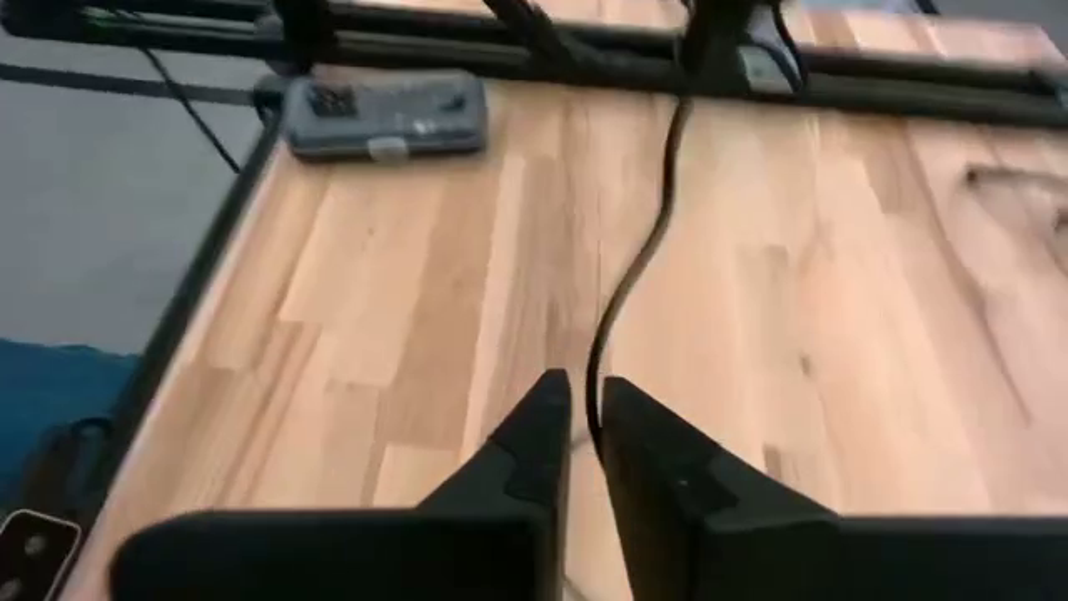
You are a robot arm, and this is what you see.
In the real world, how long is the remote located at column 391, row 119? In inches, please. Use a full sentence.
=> The length of the remote located at column 391, row 119 is about 6.0 inches.
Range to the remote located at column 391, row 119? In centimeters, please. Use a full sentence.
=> From the lens, the remote located at column 391, row 119 is about 41.5 centimeters away.
